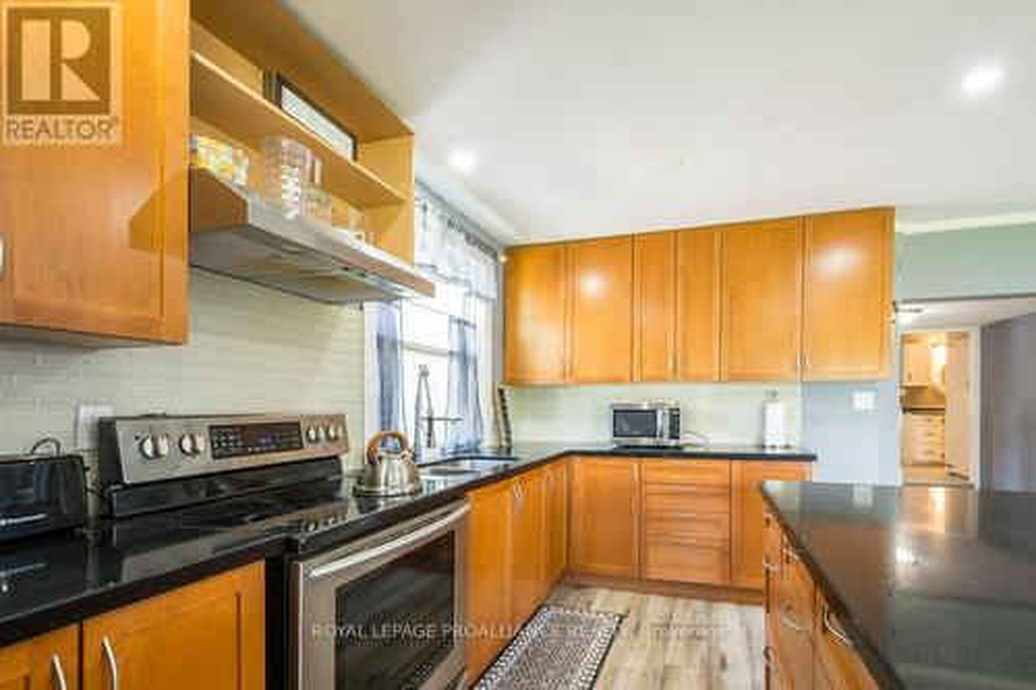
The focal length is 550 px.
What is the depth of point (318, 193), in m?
1.821
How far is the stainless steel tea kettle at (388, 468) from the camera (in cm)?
171.7
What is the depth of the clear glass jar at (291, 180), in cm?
168.7
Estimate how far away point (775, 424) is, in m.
3.504
